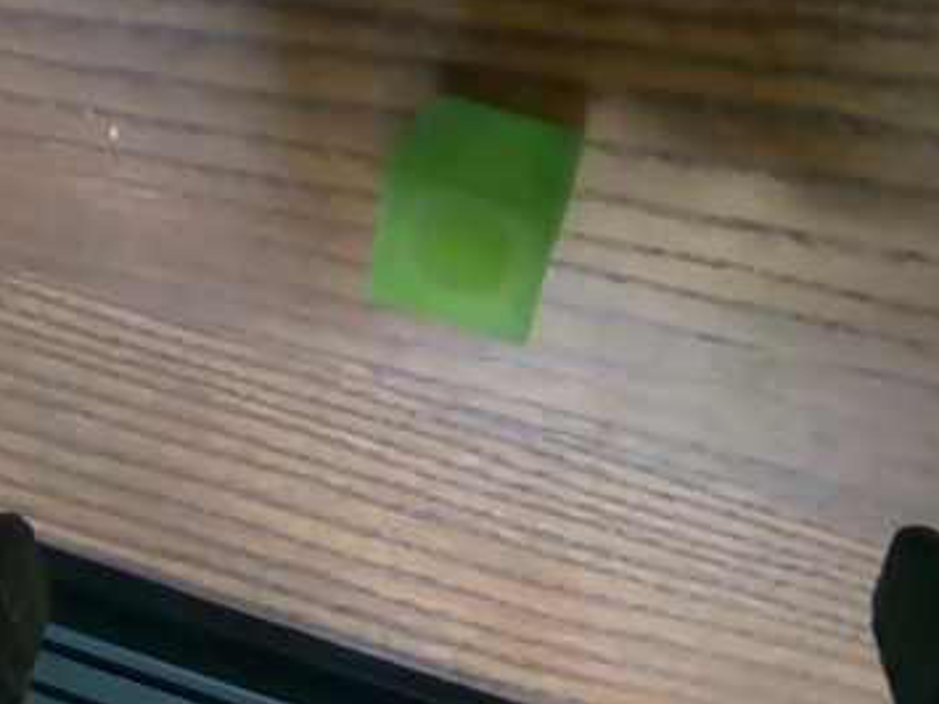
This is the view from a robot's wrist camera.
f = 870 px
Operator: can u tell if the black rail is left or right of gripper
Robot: Left.
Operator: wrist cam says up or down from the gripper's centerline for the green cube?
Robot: Up.
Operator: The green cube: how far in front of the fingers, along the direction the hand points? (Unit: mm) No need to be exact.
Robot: 40 millimeters.
